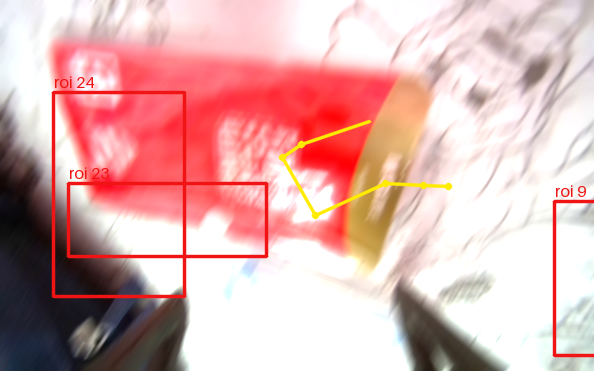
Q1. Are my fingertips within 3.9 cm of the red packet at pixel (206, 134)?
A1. no

